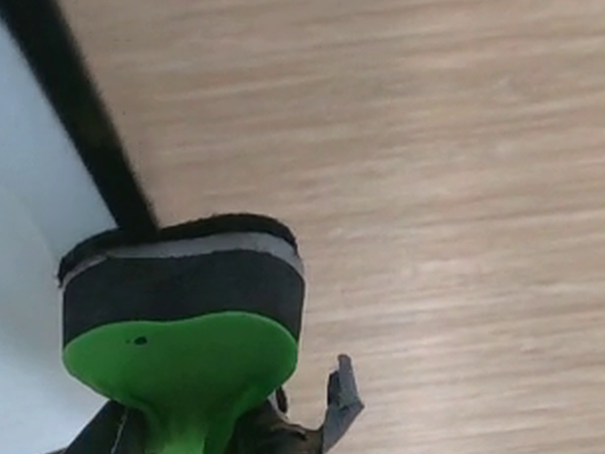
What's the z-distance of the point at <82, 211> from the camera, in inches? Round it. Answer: 5
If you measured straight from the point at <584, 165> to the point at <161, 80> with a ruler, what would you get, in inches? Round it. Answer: 5
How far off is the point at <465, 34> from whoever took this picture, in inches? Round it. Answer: 9
